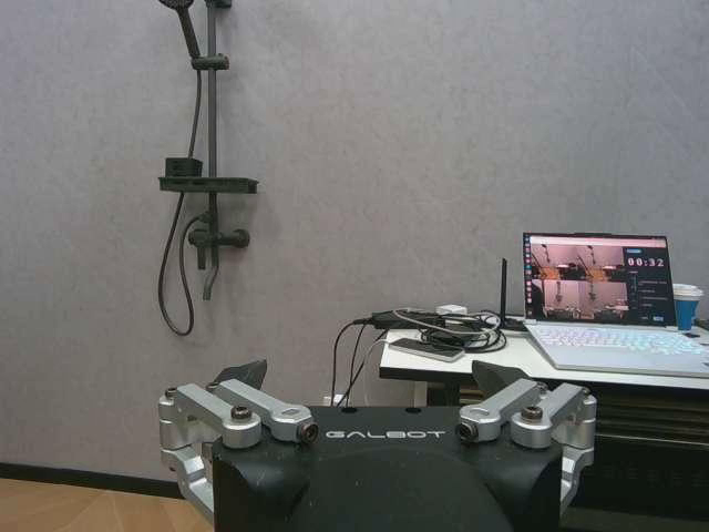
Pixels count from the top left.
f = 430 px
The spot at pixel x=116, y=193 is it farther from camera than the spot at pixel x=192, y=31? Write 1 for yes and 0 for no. 1
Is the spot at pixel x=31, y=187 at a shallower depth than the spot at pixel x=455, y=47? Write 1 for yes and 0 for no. 0
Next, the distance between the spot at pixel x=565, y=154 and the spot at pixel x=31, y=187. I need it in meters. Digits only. 1.77
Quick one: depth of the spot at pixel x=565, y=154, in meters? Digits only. 1.25
